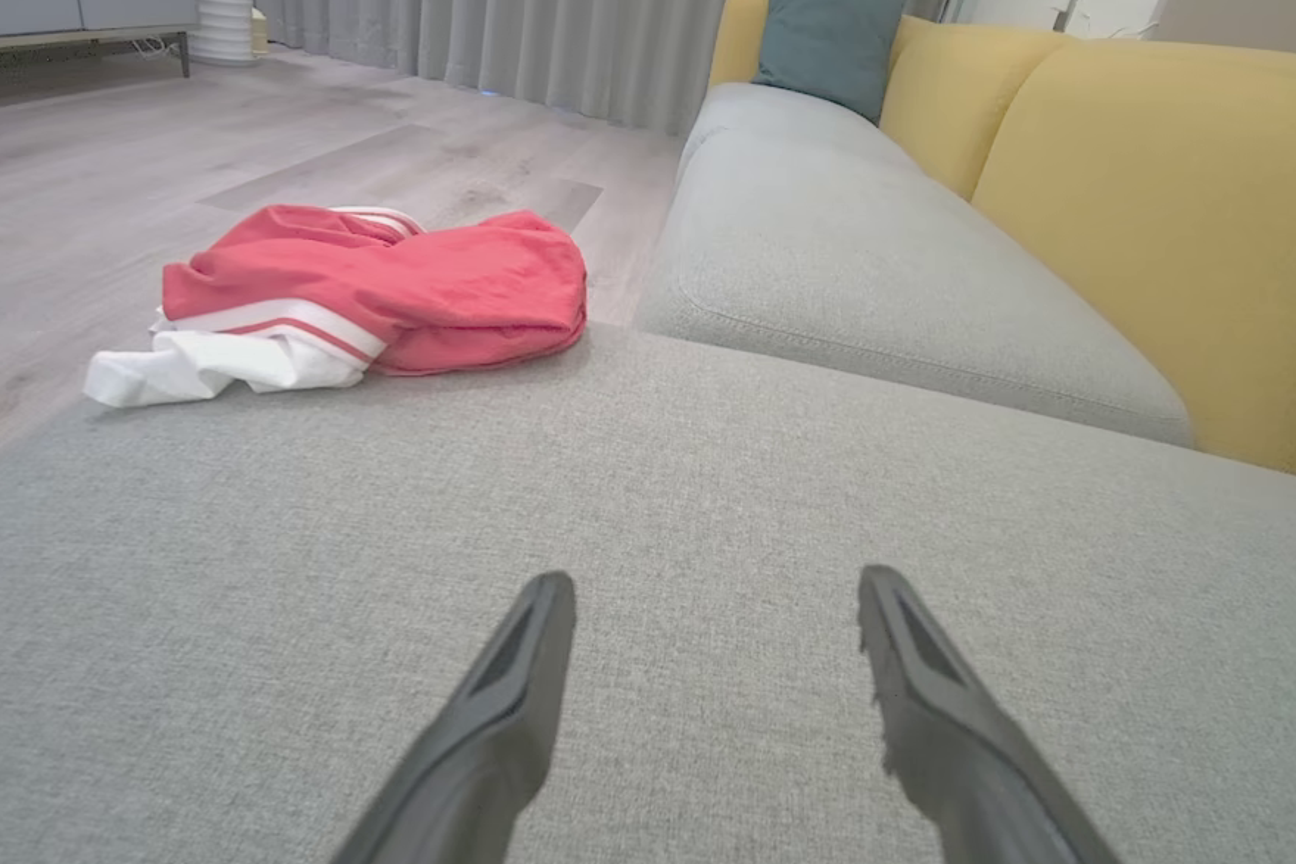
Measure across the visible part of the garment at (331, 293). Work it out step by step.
Actual span ≈ 21.3 cm
Edge pixels: (162, 309), (585, 270)
Span in pixels = sqrt((585 - 162)^2 + (309 - 270)^2) = 425 px
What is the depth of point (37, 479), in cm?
26.1
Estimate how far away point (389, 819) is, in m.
0.065
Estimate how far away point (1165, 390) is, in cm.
73.3
